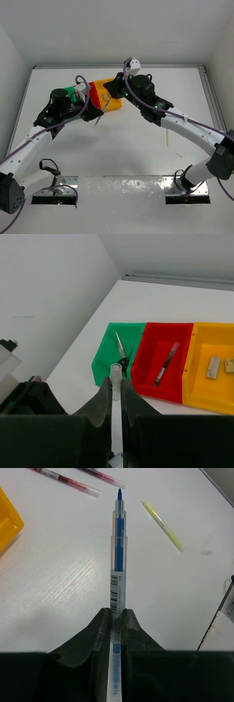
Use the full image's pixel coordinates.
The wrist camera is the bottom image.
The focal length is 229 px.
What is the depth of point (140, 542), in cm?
46.9
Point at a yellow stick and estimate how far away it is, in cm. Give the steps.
Pixel: (163, 526)
Edges: (142, 501), (183, 550)
Size in pixels = √((183 − 142)² + (550 − 501)²) = 64 px
True size ≈ 14.2 cm
Depth = focal length × true size ÷ size in pixels = 229 × 14.2 ÷ 64 = 50.8 cm
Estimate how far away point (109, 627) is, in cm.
13.3
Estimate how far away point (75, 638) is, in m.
0.10
